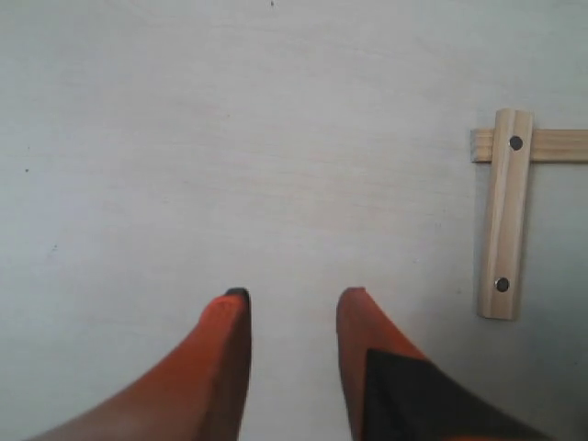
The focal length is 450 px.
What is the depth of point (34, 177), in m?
0.214
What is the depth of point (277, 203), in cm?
22.7
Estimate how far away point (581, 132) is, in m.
0.252
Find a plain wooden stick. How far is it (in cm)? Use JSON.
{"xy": [499, 294], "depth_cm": 23.5}
